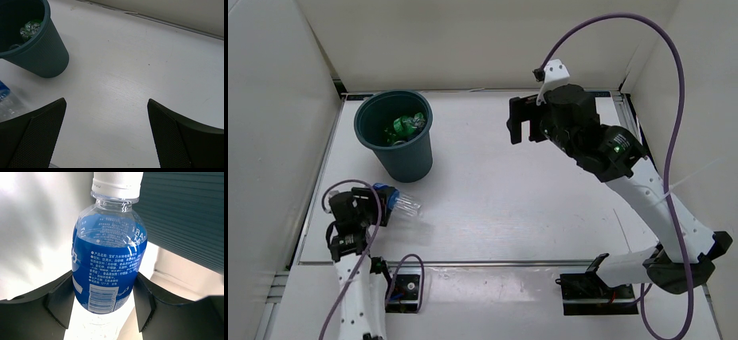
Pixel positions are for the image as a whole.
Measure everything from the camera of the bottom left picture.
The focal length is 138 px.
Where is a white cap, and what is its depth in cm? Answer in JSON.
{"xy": [117, 182], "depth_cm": 8.7}
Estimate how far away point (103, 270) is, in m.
0.097
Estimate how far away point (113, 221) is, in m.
0.096
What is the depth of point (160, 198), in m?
0.167
